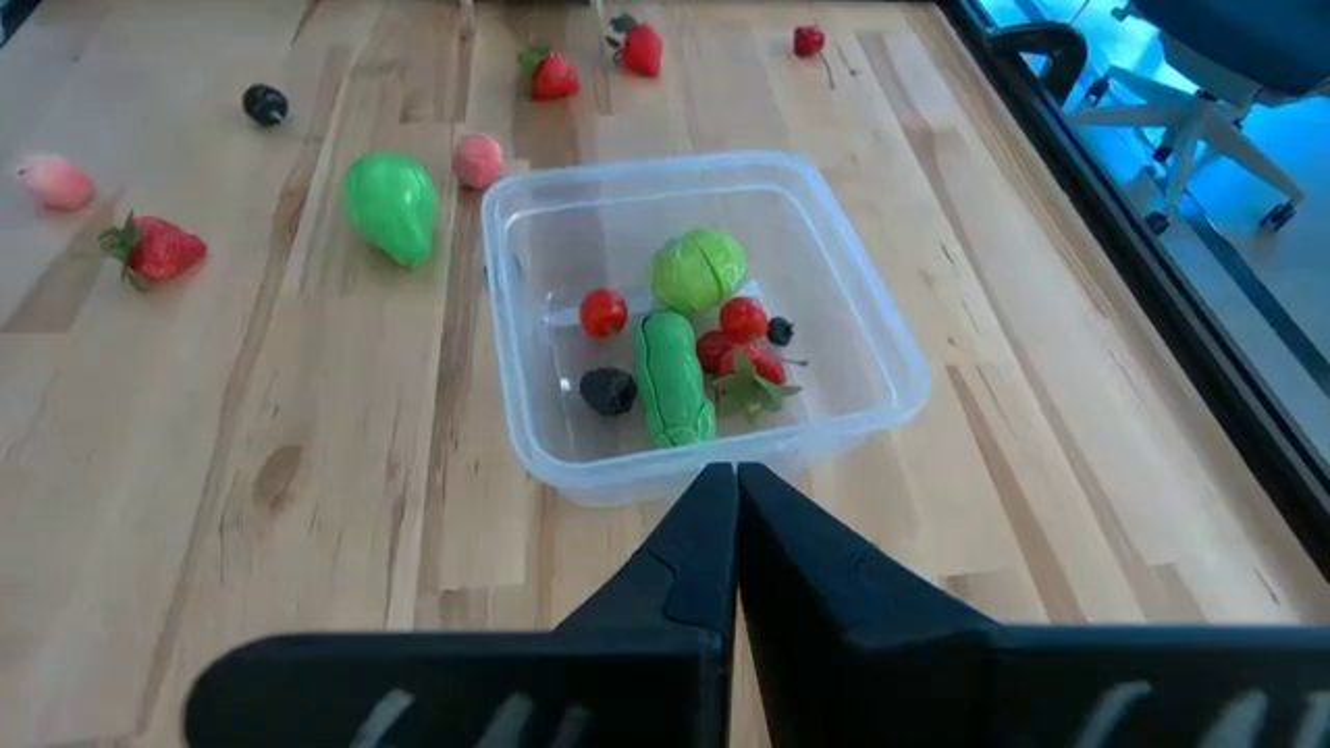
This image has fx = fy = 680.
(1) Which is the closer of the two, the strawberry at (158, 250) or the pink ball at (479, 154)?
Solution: the strawberry
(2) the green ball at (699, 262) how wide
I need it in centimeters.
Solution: 5.2 centimeters
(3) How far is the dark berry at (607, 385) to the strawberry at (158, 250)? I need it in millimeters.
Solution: 243 millimeters
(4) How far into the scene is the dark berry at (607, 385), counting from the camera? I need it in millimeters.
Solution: 320 millimeters
